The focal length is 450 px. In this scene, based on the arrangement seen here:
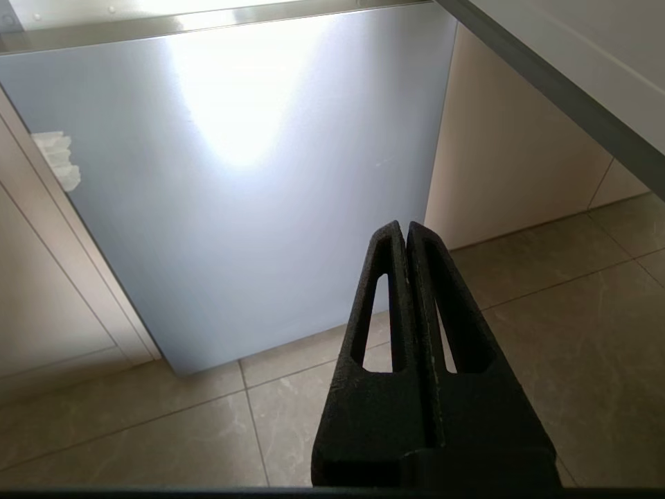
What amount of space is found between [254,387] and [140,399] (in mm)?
262

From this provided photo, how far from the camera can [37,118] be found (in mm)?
603

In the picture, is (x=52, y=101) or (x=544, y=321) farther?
(x=544, y=321)

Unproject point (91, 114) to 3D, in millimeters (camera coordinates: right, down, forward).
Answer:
(-315, -178, 620)

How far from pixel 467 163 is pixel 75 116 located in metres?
0.774

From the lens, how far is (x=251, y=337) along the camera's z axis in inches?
42.87

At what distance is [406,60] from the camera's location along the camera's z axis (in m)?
0.712

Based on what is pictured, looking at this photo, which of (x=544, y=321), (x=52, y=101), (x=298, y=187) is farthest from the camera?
(x=544, y=321)

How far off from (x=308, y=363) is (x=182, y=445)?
332mm

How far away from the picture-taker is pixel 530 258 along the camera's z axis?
136.6cm

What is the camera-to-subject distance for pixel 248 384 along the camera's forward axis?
1.115 meters

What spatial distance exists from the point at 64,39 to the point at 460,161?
0.765 meters

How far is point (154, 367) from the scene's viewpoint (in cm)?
115.3

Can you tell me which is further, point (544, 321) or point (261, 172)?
point (544, 321)

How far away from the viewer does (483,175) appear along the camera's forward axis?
1.085 metres

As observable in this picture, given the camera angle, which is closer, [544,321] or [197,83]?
[197,83]

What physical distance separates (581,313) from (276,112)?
1.030 m

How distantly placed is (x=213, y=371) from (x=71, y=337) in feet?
1.029

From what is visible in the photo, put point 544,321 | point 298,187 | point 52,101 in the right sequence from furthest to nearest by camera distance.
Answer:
1. point 544,321
2. point 298,187
3. point 52,101

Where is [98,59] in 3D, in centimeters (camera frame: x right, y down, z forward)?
(-28.5, -23.3, 57.6)

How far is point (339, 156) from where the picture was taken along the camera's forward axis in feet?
2.624

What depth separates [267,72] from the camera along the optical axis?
0.653 m

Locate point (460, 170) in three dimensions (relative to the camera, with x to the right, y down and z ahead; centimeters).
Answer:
(30.0, -18.8, 104.3)
